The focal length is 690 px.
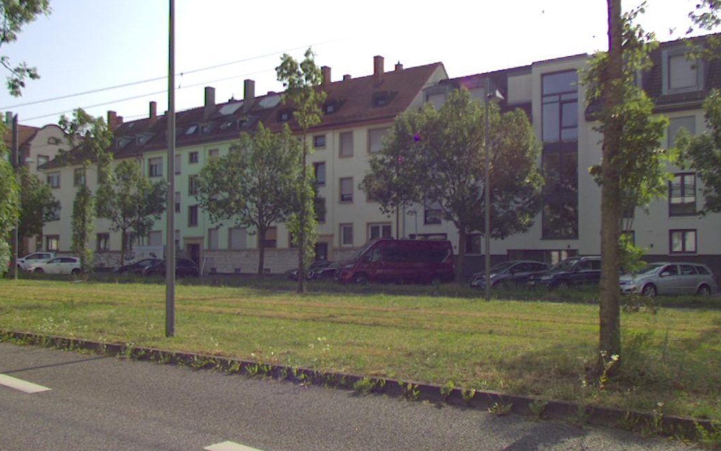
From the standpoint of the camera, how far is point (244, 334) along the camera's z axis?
1056 centimetres

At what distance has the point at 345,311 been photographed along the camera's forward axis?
1580 cm

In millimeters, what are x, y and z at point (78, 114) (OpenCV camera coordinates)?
(-12382, -4715, 29709)

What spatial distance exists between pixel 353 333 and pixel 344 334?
0.22m

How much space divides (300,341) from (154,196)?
138ft

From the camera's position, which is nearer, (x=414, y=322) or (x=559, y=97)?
(x=414, y=322)

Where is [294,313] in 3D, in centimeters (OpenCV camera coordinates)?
(-147, 189, 1531)

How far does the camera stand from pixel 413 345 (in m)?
9.39

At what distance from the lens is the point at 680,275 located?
27131 mm

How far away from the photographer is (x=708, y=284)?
90.5 ft

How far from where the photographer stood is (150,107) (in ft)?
216

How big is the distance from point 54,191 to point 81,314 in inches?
2346

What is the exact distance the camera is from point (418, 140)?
32404 millimetres

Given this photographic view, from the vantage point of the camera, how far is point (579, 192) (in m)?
39.1

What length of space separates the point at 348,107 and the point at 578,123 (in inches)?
676

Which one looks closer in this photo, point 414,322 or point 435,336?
point 435,336

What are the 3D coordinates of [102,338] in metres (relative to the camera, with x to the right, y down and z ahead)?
(-3.85, 1.64, 10.10)

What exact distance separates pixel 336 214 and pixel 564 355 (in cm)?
3985

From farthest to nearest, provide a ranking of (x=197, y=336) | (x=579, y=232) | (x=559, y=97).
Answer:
1. (x=579, y=232)
2. (x=559, y=97)
3. (x=197, y=336)

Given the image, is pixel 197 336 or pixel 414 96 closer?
pixel 197 336

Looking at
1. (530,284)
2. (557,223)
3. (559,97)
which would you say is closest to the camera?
(530,284)

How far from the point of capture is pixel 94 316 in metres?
13.0

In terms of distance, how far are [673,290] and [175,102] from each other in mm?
22508
